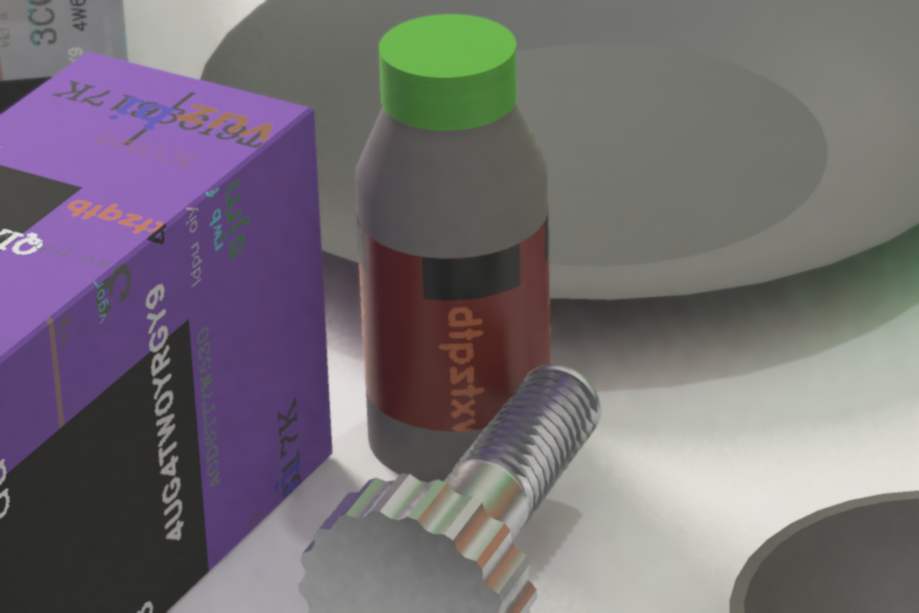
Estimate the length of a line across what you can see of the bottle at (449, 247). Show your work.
True size ~ 4.3 cm
Edge pixels: (358, 250), (548, 245)
Size in pixels = sqrt((548 - 358)**2 + (250 - 245)**2) = 190 px
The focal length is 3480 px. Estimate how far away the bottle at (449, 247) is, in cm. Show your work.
Depth = focal length * true size / size in pixels = 3480 * 4.3 / 190 = 78.8 cm
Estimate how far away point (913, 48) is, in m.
0.937
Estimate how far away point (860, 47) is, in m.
0.947
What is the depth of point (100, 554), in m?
0.725
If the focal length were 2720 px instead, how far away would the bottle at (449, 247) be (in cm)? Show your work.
Depth = focal length * true size / size in pixels = 2720 * 4.3 / 190 = 61.6 cm
